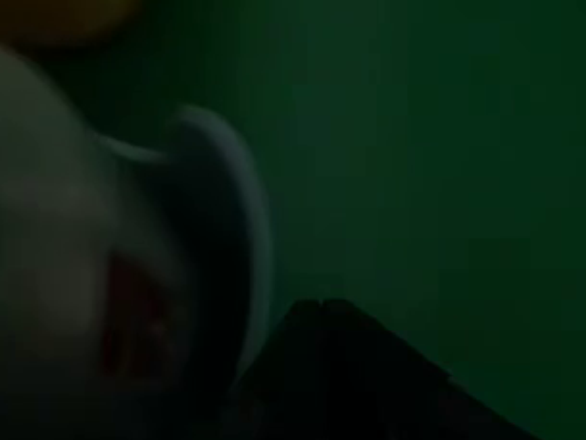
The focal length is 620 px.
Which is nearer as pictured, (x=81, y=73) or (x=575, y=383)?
(x=575, y=383)

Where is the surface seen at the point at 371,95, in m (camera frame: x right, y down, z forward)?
(0.023, -0.036, 0.183)

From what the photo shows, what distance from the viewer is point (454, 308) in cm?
16.8

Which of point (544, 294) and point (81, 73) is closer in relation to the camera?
point (544, 294)

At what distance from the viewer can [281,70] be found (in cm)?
18.7

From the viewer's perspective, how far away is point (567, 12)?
7.39 inches

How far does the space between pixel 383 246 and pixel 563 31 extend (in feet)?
0.28

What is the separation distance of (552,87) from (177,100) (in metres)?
0.11

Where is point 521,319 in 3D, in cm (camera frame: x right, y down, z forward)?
(6.0, 2.6, 16.6)

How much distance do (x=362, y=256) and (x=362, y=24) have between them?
2.81 inches

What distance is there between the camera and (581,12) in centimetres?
18.8

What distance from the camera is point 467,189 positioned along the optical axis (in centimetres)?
17.5

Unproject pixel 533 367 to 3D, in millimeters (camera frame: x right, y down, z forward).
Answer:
(61, 38, 163)

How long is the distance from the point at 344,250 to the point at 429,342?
33 millimetres

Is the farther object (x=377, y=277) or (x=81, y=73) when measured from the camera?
(x=81, y=73)

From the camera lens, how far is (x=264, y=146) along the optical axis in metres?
0.18

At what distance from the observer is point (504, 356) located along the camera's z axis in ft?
0.54

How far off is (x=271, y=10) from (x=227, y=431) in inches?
6.16

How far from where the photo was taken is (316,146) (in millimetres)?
180

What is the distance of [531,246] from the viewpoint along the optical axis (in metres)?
0.17
